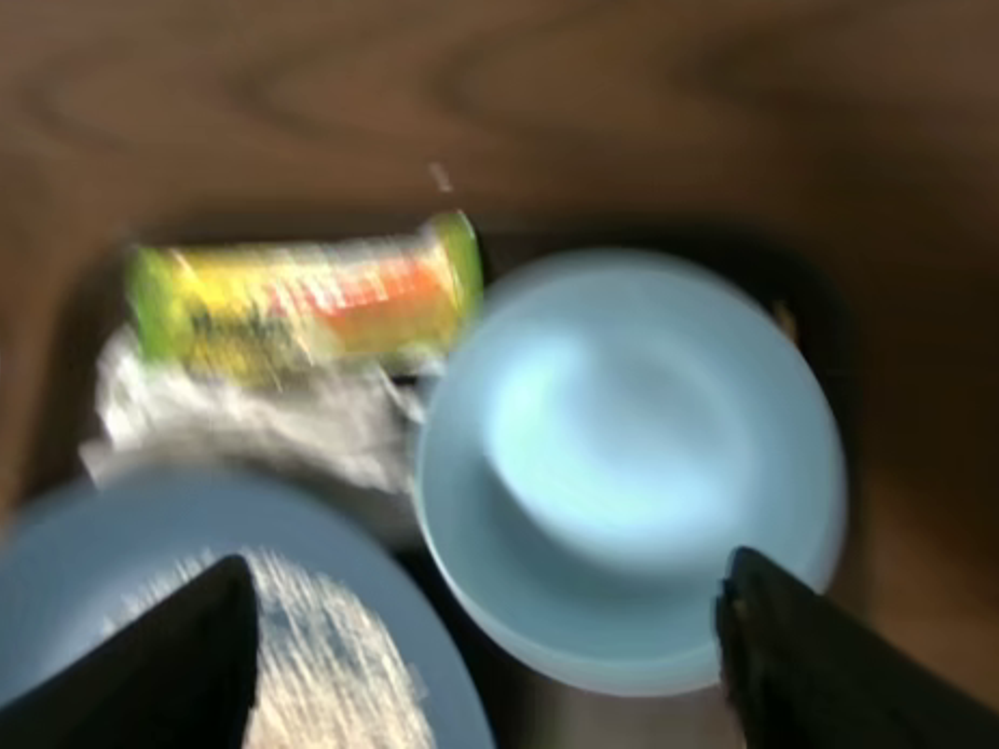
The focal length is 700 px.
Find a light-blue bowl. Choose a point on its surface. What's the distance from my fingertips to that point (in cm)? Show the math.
Where the fingertips would meet: pixel (475, 614), depth ~ 9.5 cm
Light-blue bowl: pixel (635, 447), depth ~ 24.4 cm
Forward = object depth - fingertip depth = 24.4 - 9.5 = 14.9 cm
Right of the fingertips ~ 5.5 cm
Down from the fingertips ~ -0.3 cm
Total distance = sqrt(forward**2 + right**2 + down**2) = sqrt(14.9**2 + 5.5**2 + (-0.3)**2) = 15.9 cm
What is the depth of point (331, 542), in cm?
22.6
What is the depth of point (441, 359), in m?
0.25
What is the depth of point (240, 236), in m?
0.30
